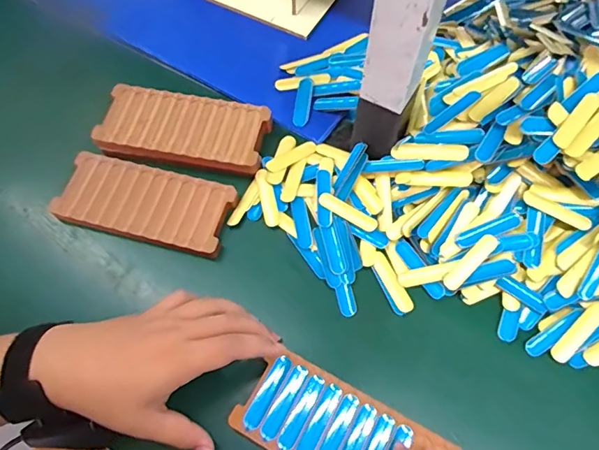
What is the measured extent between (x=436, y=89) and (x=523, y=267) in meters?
0.189

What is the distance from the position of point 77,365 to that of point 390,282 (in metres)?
0.268

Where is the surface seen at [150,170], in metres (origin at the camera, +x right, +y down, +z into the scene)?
(-0.154, -0.057, 0.478)

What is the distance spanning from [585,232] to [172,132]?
409 mm

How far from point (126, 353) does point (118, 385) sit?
0.073 ft

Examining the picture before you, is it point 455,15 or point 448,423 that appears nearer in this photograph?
point 448,423

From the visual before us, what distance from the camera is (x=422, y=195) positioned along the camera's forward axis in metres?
0.442

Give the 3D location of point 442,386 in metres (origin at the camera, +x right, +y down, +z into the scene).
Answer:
(0.126, 0.142, 0.408)

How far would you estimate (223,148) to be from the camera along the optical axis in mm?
472

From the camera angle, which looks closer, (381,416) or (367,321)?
(381,416)

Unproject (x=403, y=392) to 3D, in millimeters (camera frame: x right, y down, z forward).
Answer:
(92, 148, 411)

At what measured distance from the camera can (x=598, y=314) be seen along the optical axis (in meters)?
0.406

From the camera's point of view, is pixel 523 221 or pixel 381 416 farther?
pixel 523 221

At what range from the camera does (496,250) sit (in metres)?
0.421

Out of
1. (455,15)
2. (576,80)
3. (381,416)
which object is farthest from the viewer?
(455,15)

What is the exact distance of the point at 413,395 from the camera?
409mm

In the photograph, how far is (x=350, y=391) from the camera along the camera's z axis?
0.379 meters

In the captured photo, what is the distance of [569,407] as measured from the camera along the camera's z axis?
1.267 feet

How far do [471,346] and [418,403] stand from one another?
6.9 cm

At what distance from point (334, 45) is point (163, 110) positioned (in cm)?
22.5

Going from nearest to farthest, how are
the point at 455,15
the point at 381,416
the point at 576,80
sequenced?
the point at 381,416, the point at 576,80, the point at 455,15

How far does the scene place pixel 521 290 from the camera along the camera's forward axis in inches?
16.39

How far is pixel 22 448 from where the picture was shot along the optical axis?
1.790 feet
